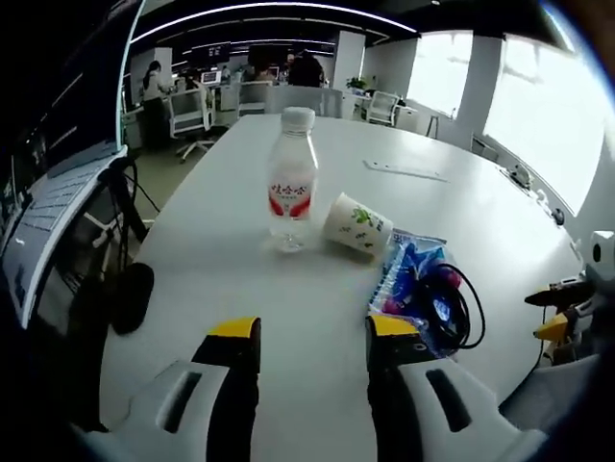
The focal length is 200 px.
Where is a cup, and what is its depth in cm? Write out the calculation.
Location: (356, 224)
Edges: (328, 212), (385, 245)
Size in pixels = √((385 - 328)² + (245 - 212)²) = 66 px
Actual size ≈ 8.2 cm
Depth = focal length × actual size / size in pixels = 200 × 8.2 / 66 = 24.8 cm
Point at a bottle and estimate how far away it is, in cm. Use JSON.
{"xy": [291, 183], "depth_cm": 19.5}
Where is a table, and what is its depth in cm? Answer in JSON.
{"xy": [289, 289], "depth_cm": 22.7}
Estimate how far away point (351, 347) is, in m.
0.180
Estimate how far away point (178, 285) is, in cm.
20.5
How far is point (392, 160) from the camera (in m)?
0.572
